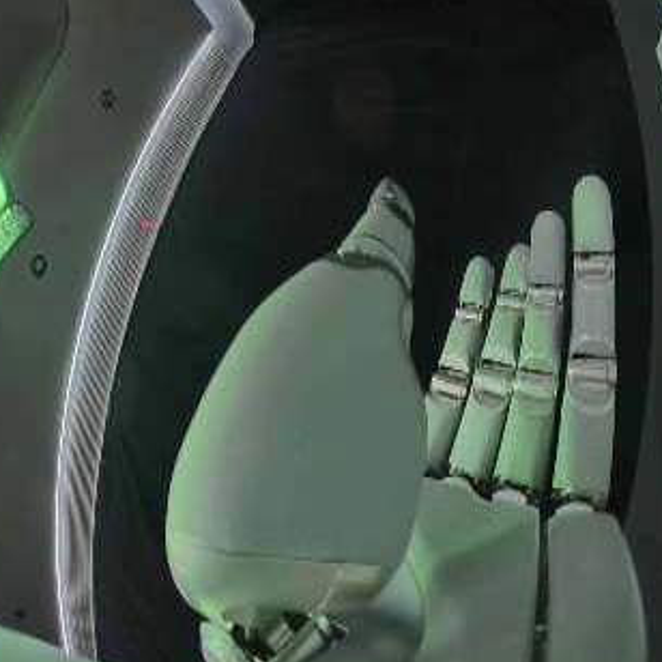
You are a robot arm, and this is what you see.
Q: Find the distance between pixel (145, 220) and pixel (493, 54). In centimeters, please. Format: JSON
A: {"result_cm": 145.7}
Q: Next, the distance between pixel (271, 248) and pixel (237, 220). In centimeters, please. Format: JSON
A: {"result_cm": 21.2}
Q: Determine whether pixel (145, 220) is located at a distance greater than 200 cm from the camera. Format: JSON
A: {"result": false}
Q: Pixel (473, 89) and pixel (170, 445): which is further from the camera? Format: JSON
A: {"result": "pixel (170, 445)"}
